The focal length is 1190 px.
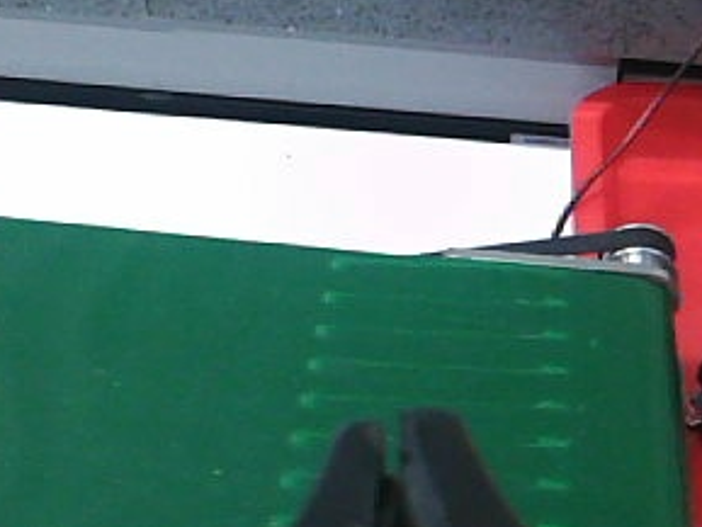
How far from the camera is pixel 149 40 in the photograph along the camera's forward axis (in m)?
0.572

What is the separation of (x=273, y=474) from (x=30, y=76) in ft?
1.092

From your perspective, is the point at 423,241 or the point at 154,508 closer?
the point at 154,508

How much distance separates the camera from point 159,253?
410mm

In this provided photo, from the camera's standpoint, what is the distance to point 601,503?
0.332 meters

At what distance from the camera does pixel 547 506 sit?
0.332 metres

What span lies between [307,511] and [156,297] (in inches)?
11.97

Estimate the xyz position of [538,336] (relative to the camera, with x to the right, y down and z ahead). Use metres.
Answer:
(0.059, 0.023, 0.378)

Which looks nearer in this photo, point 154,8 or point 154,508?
point 154,508

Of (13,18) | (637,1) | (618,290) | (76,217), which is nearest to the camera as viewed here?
(618,290)

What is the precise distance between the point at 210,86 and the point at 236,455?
28.4 centimetres

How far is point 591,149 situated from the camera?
0.520 m

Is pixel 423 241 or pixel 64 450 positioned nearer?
pixel 64 450

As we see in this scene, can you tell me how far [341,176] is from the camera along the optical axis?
0.557m

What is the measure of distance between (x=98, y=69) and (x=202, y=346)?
25.7cm

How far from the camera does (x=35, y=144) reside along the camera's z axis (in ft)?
1.891

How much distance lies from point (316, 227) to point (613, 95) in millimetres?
150

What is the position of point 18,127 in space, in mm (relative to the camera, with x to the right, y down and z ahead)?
(-163, -67, 589)

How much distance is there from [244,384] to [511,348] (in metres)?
0.084

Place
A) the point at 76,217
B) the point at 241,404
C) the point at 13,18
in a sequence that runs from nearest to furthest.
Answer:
the point at 241,404
the point at 76,217
the point at 13,18

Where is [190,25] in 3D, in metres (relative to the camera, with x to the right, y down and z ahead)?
(-0.075, -0.112, 0.558)

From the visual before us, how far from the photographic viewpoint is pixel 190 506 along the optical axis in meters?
0.334

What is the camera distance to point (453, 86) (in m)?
0.565
